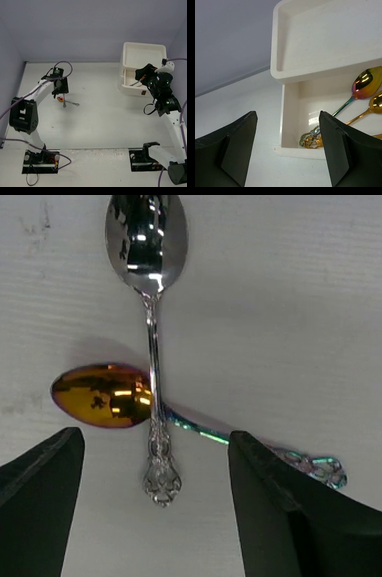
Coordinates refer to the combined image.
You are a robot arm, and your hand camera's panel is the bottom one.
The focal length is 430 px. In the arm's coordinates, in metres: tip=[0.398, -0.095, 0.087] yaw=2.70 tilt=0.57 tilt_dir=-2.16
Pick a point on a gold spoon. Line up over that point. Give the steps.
Gold spoon: pixel (104, 394)
Spot straight below the gripper: (148, 387)
Error right in the picture ≈ -0.020 m
Error up in the picture ≈ 0.000 m
Picture right, in the arm's axes = (cos(yaw), sin(yaw)) = (cos(2.70), sin(2.70)) = (-0.904, 0.427)
Picture up, in the arm's axes = (-sin(yaw), cos(yaw)) = (-0.427, -0.904)
Move = error right × picture right + error up × picture up = -0.020 × (-0.904, 0.427) + 0.000 × (-0.427, -0.904) = (0.018, -0.009) m
Target = tip + move = (0.398, -0.095) + (0.018, -0.009) = (0.416, -0.104) m
Length of the move = √(0.018² + (-0.009)²) = 0.02012 m
Lined up already (within 0.02 m)? 0.02012 ≥ 0.02, so no
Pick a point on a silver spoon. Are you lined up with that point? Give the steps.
Silver spoon: pixel (151, 328)
Spot straight below the gripper: (148, 387)
Error right in the picture ≈ 0.003 m
Error up in the picture ≈ 0.027 m
Picture right, in the arm's axes = (cos(yaw), sin(yaw)) = (cos(2.70), sin(2.70)) = (-0.904, 0.427)
Picture up, in the arm's axes = (-sin(yaw), cos(yaw)) = (-0.427, -0.904)
Move = error right × picture right + error up × picture up = 0.003 × (-0.904, 0.427) + 0.027 × (-0.427, -0.904) = (-0.014, -0.023) m
Target = tip + move = (0.398, -0.095) + (-0.014, -0.023) = (0.384, -0.118) m
Length of the move = √((-0.014)² + (-0.023)²) = 0.027 m
Lined up (within 0.02 m)? 0.027 ≥ 0.02, so no
